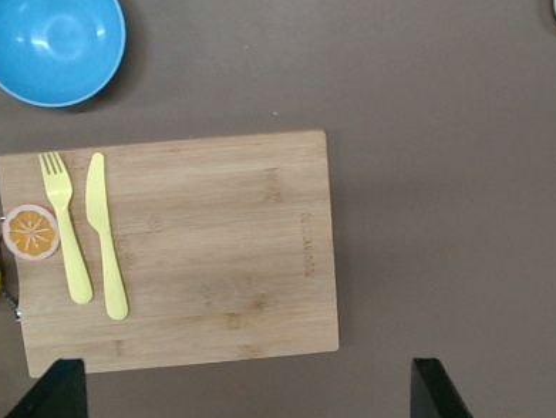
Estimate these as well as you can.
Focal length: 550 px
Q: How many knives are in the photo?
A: There is one knife.
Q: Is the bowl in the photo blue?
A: Yes, the bowl is blue.
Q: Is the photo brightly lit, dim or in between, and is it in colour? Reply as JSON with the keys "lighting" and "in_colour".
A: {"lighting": "in between", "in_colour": true}
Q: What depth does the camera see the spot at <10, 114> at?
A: 547 millimeters
